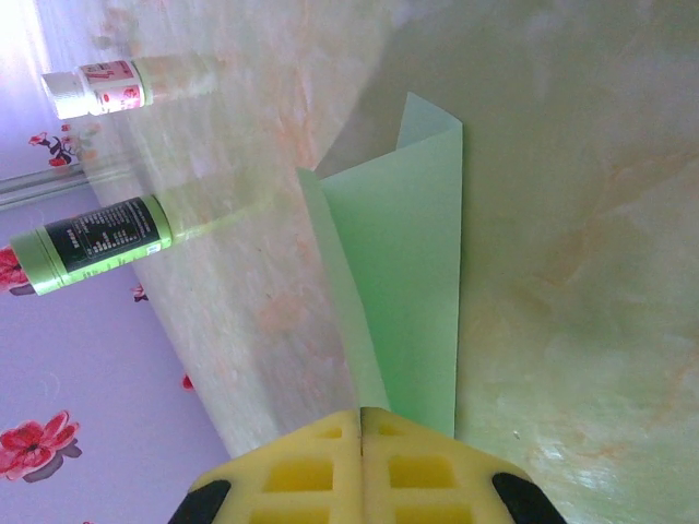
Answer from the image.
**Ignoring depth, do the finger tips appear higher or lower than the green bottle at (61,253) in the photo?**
lower

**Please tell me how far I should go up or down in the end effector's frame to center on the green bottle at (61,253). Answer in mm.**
down: 55 millimetres

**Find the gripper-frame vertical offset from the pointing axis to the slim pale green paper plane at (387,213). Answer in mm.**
up: 34 millimetres

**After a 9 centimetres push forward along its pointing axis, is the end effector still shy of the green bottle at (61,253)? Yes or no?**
yes

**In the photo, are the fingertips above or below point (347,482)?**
above

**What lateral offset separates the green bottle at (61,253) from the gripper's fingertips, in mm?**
left: 221 millimetres

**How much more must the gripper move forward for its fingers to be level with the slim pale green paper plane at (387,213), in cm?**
5 centimetres

